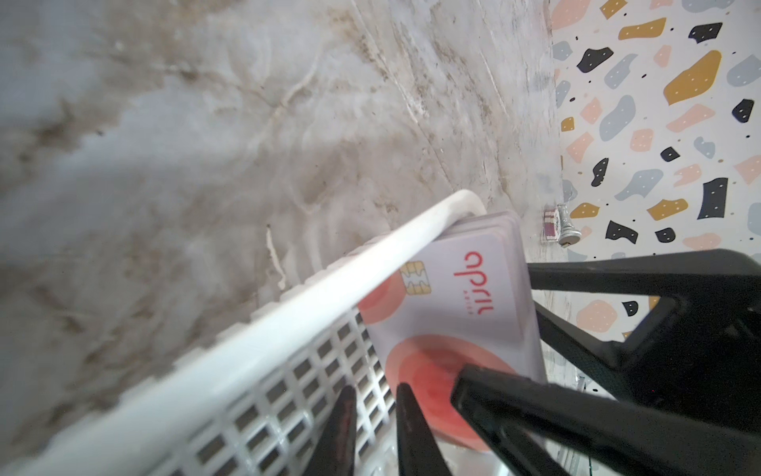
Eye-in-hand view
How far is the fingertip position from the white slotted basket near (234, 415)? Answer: 45 mm
